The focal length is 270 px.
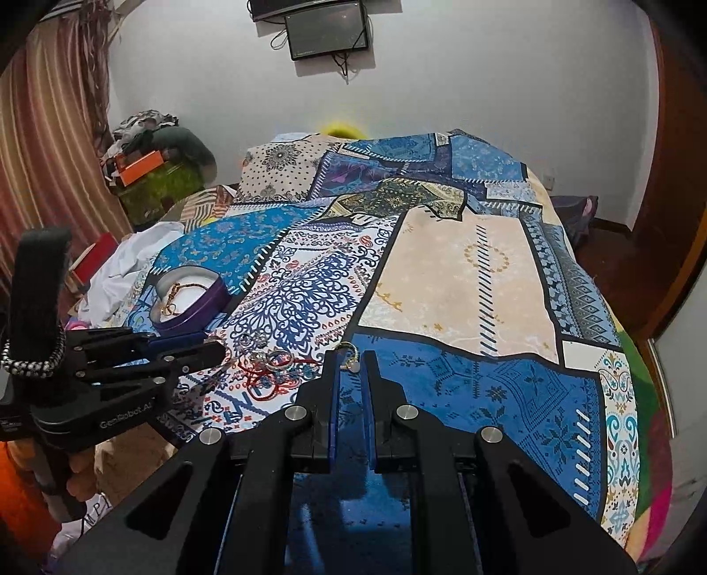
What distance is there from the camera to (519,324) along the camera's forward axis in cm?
19.3

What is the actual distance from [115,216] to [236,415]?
1.948 m

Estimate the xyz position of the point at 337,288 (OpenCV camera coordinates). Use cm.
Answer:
(-0.6, -0.3, 23.2)

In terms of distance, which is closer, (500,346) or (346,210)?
(500,346)

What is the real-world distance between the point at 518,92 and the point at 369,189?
1269mm

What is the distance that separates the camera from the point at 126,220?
4.490 ft

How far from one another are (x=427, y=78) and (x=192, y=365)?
149.5 centimetres

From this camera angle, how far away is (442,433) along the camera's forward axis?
0.221ft

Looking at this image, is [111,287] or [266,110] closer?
[111,287]

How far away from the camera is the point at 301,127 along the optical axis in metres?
1.331

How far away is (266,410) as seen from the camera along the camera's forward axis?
151 millimetres

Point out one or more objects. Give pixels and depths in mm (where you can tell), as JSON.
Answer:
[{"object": "orange box", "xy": [139, 170], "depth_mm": 1111}, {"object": "gold ring", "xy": [347, 350]}]

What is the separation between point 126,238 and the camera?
0.841 meters

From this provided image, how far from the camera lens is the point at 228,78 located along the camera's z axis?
1.120 m

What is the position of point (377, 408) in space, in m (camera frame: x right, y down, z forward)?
(0.010, 0.037, 0.081)

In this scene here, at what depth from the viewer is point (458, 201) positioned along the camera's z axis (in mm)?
384

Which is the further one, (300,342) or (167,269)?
(167,269)
